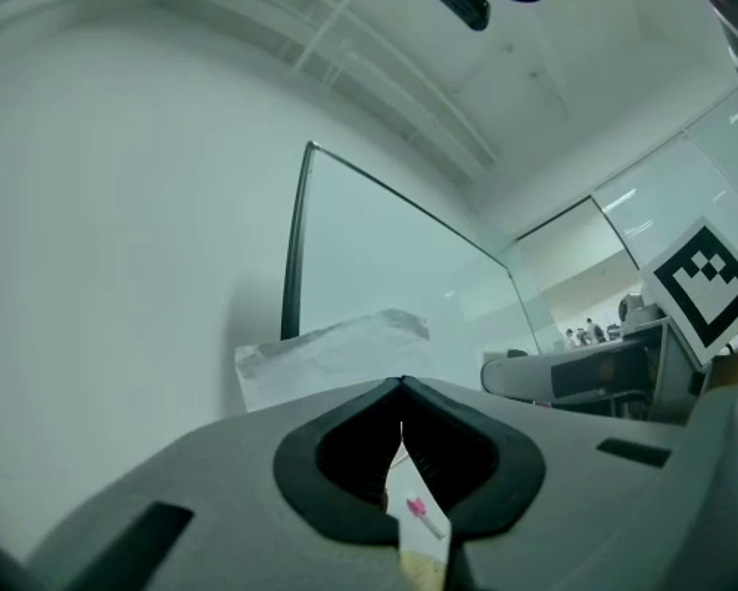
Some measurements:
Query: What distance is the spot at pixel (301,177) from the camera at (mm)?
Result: 391
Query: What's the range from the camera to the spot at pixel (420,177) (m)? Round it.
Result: 1.89
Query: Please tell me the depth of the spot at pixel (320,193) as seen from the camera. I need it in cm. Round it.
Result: 40
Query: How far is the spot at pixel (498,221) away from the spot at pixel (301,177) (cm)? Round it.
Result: 244
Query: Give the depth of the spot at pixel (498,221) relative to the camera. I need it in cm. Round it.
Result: 215
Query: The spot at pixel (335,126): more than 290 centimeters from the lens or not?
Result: No.
